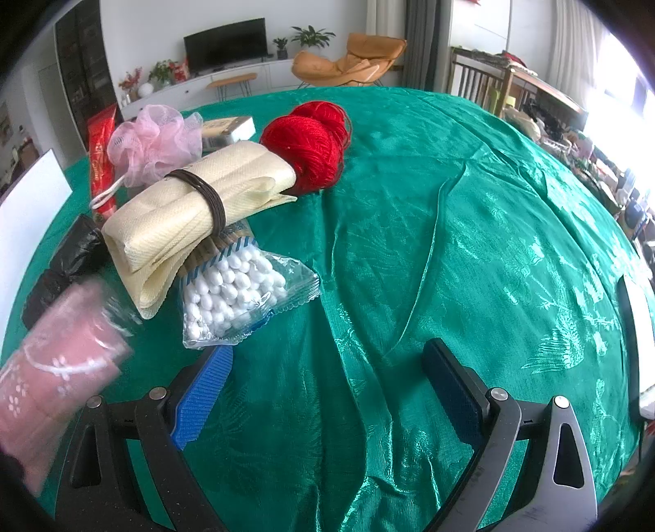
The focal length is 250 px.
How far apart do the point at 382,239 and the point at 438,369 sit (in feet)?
0.281

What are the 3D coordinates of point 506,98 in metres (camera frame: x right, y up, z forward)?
(1.229, 1.170, 1.057)

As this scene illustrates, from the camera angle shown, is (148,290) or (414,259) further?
(414,259)

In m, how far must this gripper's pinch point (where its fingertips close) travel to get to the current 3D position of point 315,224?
0.073

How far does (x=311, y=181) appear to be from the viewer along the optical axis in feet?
0.509

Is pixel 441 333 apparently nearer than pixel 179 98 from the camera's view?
Yes

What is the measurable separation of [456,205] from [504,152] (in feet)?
0.604

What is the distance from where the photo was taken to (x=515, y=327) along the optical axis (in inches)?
4.32

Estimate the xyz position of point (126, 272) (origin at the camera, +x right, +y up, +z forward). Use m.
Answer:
(-0.088, -0.001, 0.088)

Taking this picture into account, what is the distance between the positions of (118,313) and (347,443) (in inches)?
5.93

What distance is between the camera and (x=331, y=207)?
16.9 centimetres

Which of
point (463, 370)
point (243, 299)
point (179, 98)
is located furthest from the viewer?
point (179, 98)

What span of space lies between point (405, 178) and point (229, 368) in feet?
0.609

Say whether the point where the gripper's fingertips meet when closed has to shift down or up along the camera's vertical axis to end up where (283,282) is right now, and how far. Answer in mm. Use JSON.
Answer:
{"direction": "up", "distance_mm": 32}

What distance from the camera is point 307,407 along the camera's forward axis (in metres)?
0.094

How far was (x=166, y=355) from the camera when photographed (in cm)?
10.7

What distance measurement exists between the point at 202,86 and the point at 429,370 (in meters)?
2.864

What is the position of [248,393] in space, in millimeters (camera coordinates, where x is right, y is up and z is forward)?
(-33, -53, 97)

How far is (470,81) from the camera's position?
4.304ft

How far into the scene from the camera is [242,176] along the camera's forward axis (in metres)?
0.112

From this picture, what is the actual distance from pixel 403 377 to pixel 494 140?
0.354 metres

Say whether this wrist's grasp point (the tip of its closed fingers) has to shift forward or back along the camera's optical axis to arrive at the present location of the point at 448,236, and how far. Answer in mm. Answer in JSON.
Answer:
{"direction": "forward", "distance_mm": 22}

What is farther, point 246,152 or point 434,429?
point 246,152

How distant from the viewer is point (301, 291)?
0.359 feet

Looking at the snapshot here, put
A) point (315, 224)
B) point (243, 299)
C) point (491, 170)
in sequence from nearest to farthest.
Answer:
point (243, 299)
point (315, 224)
point (491, 170)

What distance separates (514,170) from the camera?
0.215 m

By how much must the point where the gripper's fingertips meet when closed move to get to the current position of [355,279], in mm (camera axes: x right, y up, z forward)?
(15, 32, 3)
